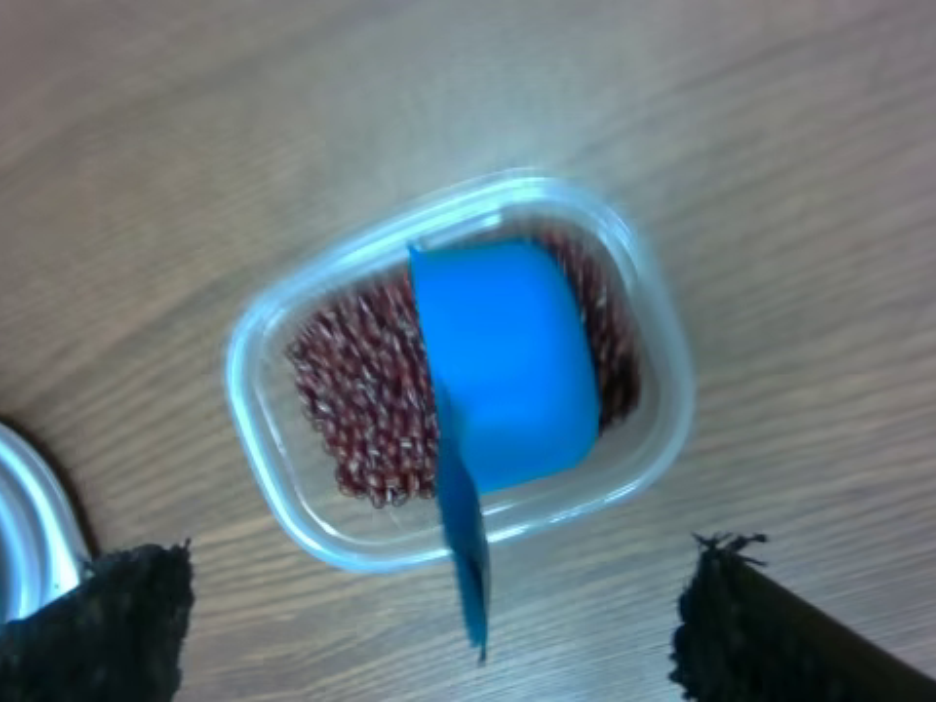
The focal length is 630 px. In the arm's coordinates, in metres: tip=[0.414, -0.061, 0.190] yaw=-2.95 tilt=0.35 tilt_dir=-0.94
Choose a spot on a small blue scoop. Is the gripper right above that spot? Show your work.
Small blue scoop: pixel (496, 303)
Going straight down, the gripper lands at: (497, 423)
Error right in the picture ≈ -0.002 m
Error up in the picture ≈ 0.037 m
Picture right, in the arm's axes = (cos(yaw), sin(yaw)) = (cos(-2.95), sin(-2.95)) = (-0.982, -0.190)
Picture up, in the arm's axes = (-sin(yaw), cos(yaw)) = (0.190, -0.982)
Move = error right × picture right + error up × picture up = -0.002 × (-0.982, -0.190) + 0.037 × (0.190, -0.982) = (0.009, -0.036) m
Goal = tip + move = (0.414, -0.061) + (0.009, -0.036) = (0.423, -0.097) m
Length of the move = √(0.009² + (-0.036)²) = 0.037 m
Lined up (within 0.02 m)? 0.037 ≥ 0.02, so no
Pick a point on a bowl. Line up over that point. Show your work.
Bowl: pixel (435, 225)
Going straight down, the gripper lands at: (497, 423)
Error right in the picture ≈ -0.024 m
Error up in the picture ≈ 0.063 m
Picture right, in the arm's axes = (cos(yaw), sin(yaw)) = (cos(-2.95), sin(-2.95)) = (-0.982, -0.190)
Picture up, in the arm's axes = (-sin(yaw), cos(yaw)) = (0.190, -0.982)
Move = error right × picture right + error up × picture up = -0.024 × (-0.982, -0.190) + 0.063 × (0.190, -0.982) = (0.036, -0.057) m
Goal = tip + move = (0.414, -0.061) + (0.036, -0.057) = (0.450, -0.118) m
Length of the move = √(0.036² + (-0.057)²) = 0.067 m
Lined up before moving (within 0.02 m)? 0.067 ≥ 0.02, so no
